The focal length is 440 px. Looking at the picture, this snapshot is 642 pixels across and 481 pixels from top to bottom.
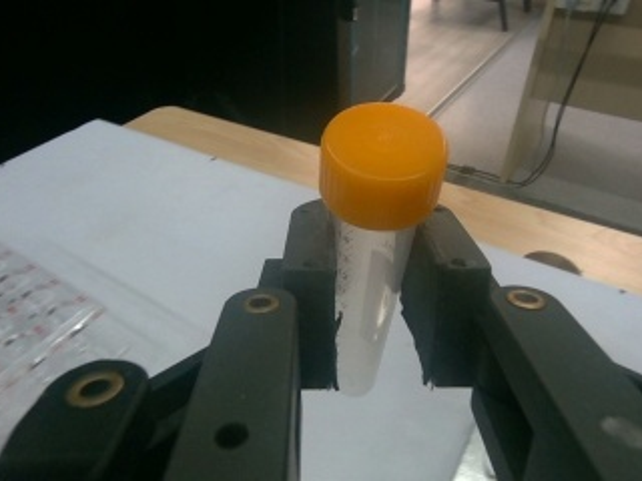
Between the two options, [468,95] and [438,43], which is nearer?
[468,95]

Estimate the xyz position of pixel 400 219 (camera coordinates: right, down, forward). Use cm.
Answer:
(1.2, -0.3, 6.6)

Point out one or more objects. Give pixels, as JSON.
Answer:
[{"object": "clear tube", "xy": [364, 301]}]

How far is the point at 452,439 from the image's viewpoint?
0.789 feet

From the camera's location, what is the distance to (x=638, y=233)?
1.357 metres

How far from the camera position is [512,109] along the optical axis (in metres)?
2.024

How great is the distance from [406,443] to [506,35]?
3.197 meters

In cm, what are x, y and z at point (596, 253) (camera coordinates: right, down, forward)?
(24.2, 1.1, 37.2)

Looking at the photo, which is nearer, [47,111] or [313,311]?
[313,311]

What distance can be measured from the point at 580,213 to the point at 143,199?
145.8cm

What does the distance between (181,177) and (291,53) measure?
41.95 inches

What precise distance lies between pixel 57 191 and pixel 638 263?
54.7 centimetres

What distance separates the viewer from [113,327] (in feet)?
1.028

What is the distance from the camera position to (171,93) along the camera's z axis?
4.557 ft

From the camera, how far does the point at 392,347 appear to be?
0.288 meters

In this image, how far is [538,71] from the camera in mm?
1283

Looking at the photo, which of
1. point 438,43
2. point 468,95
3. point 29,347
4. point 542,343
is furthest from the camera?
point 438,43

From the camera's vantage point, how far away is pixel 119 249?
375 mm
